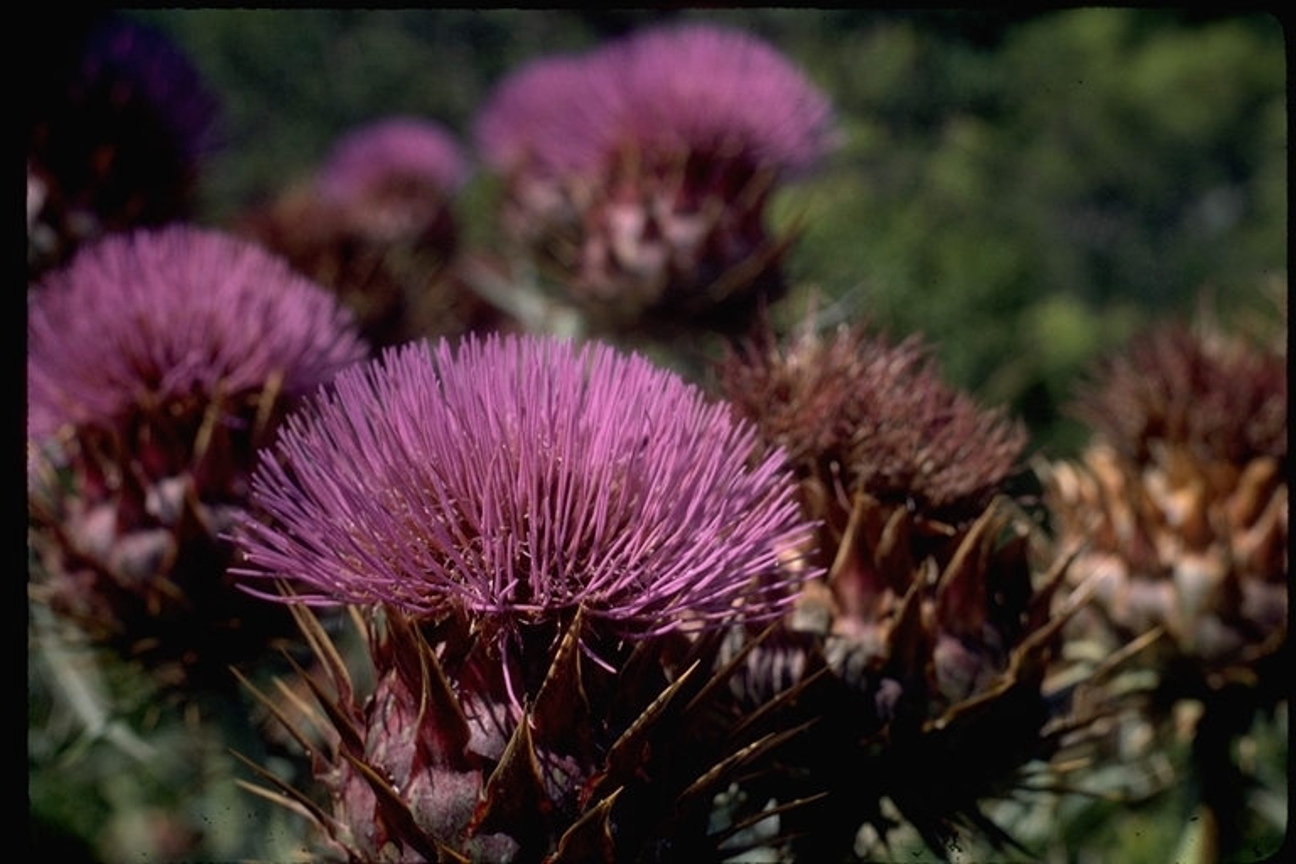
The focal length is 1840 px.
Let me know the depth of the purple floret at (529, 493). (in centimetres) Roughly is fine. 20 cm.
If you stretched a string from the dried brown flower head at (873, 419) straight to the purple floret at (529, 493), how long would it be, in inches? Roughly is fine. 2 in.
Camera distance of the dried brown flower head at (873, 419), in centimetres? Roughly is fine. 23 cm.
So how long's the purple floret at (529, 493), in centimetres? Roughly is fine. 6 cm.
